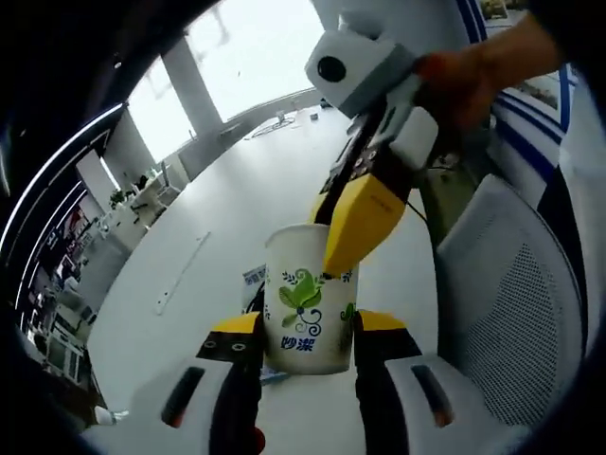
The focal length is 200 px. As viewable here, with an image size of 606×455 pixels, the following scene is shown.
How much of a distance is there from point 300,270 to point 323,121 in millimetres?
1151

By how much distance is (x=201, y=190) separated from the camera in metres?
0.904

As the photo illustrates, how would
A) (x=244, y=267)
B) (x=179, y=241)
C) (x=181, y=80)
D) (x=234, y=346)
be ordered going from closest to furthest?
(x=234, y=346)
(x=244, y=267)
(x=179, y=241)
(x=181, y=80)

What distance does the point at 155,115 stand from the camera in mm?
2549

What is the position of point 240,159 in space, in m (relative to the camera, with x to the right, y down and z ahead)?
(-0.380, -0.368, 1.018)

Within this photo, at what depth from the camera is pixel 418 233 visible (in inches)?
12.52

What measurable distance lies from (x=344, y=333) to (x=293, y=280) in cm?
4.0

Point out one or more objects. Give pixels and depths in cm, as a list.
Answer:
- white table [237, 227]: 51.9 cm
- paper cup [310, 296]: 9.6 cm

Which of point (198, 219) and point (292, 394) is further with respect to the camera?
point (198, 219)

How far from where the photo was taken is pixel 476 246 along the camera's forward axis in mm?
201

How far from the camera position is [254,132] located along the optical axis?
1573 mm

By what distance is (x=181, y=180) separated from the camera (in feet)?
10.255

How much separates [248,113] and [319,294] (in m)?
2.838

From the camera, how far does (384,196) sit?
85 mm

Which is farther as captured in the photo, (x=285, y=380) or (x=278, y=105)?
(x=278, y=105)

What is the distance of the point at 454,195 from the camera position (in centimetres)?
130.1

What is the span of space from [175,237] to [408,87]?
0.793 m

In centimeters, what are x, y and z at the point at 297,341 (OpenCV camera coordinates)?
(-0.6, 5.8, 8.8)
